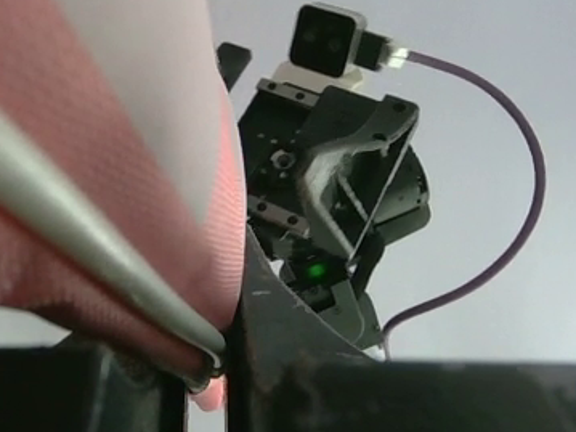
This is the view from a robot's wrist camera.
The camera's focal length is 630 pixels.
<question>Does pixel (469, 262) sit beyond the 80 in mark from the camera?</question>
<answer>No.</answer>
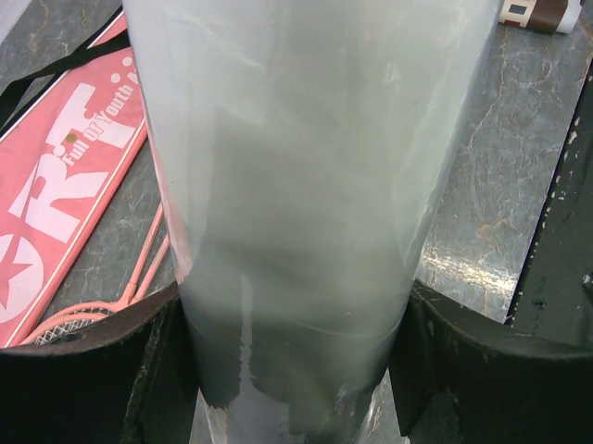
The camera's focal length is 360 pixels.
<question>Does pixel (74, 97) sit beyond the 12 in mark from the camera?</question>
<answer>Yes.</answer>
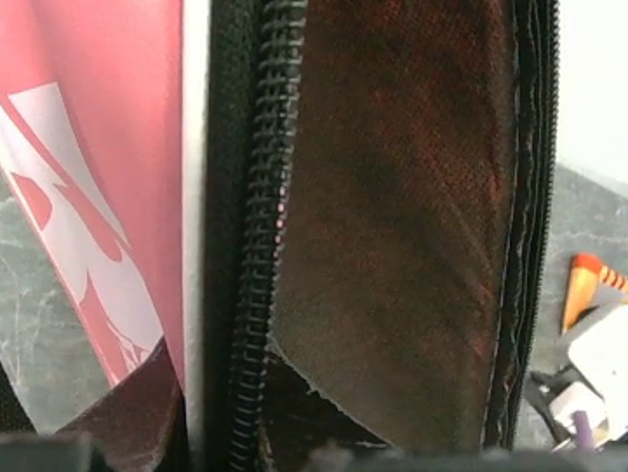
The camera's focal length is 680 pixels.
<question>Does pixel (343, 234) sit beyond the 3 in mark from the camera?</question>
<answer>Yes.</answer>
